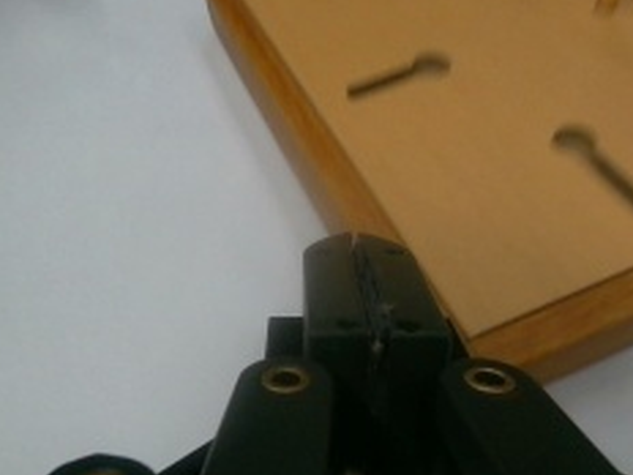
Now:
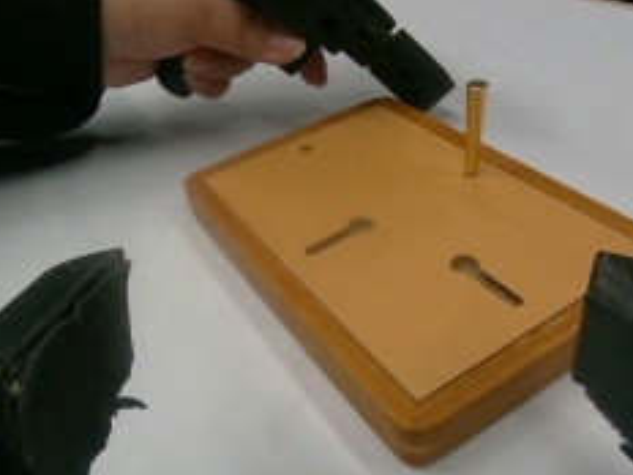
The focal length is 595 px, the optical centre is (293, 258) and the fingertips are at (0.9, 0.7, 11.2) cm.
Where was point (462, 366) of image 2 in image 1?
[545, 294]
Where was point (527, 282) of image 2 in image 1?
out of view
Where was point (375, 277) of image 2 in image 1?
[434, 144]
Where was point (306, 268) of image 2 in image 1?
[345, 117]
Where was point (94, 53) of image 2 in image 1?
out of view
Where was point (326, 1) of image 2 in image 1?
out of view
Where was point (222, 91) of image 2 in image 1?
out of view
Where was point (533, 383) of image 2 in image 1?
out of view
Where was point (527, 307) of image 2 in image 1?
out of view
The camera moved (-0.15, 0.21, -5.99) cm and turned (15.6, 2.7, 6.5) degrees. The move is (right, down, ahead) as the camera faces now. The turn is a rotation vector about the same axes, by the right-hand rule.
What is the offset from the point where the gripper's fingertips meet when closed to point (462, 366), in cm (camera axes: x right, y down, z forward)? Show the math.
Match in image 1: (545, 294)
Lens distortion: small
With the camera's turn undone = (545, 294) rotated by (-15.6, -2.7, -6.5) degrees = (536, 432)
Parallax in x = 536 - 462 = 74 px
Pixels from centre = 536 - 293 = 243 px
Depth = (focal length * move right - pixels from centre * move ahead) / parallax = (595 * (-0.15) - 243 * (-5.99)) / 74 = (-89.25 - (-1455.57)) / 74 = 1366.32 / 74 = 18.5 cm
Right of the camera = (x - centre x) * depth / focal length = (462 - 293) * 18.5 / 595 = 5.3 cm
Down from the camera = (y - centre y) * depth / focal length = (366 - 258) * 18.5 / 595 = 3.4 cm
Offset = (right, down, depth) - fingertips = (5.3, 3.4, 18.5) - (0.9, 0.7, 11.2) = (4.4, 2.7, 7.3) cm
Between the fingers? no
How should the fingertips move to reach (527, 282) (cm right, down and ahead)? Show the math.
Match in image 1: out of view, so can't triangulate
Estimated depth ~ 20.1 cm
Right of the camera = (x - centre x) * depth / focal length = (527 - 293) * 20.1 / 595 = 7.9 cm
Down from the camera = (y - centre y) * depth / focal length = (282 - 258) * 20.1 / 595 = 0.8 cm
Offset = (right, down, depth) - fingertips = (7.9, 0.8, 20.1) - (0.9, 0.7, 11.2) = (7.0, 0.1, 8.9) cm
Between the fingers? no
